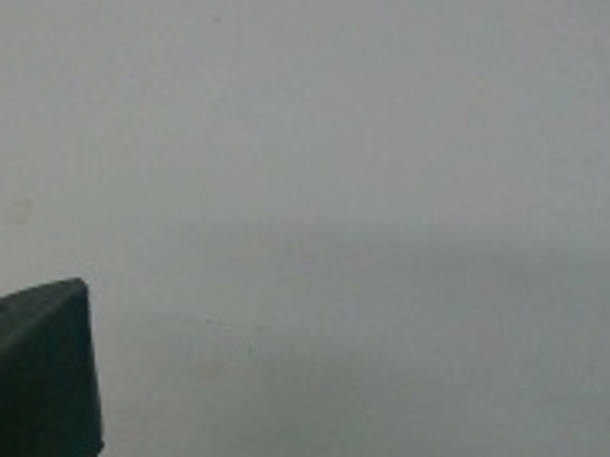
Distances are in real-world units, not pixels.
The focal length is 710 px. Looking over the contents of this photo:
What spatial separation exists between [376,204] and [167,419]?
5.4 cm

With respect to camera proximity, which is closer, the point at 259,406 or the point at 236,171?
the point at 259,406

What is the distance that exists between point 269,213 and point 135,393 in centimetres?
4.2

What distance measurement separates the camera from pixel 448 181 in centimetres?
13.6

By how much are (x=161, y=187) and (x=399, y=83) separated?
0.06 metres

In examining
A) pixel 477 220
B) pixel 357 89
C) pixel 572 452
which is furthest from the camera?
pixel 357 89

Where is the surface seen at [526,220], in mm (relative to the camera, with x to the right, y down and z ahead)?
(41, -2, 128)

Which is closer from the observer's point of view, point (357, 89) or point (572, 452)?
point (572, 452)

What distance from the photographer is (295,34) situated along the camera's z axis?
16.9 centimetres

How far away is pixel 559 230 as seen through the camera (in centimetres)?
12.5

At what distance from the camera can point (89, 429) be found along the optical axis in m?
0.09

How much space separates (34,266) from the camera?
0.14 m

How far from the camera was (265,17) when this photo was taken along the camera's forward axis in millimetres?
174

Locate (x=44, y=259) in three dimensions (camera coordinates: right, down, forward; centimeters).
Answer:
(-5.1, 0.6, 14.5)

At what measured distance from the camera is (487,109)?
145 millimetres

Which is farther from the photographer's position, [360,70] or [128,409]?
[360,70]

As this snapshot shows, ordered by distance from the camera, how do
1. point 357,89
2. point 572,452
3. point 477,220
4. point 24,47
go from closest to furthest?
point 572,452 → point 477,220 → point 357,89 → point 24,47

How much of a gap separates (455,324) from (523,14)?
8.0 centimetres

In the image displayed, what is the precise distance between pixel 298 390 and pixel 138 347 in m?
0.03

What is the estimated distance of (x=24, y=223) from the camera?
0.15m

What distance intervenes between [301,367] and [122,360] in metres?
0.03

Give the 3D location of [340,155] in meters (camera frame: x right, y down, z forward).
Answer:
(0.008, -0.015, 0.145)

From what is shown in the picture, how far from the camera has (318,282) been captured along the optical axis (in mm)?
129
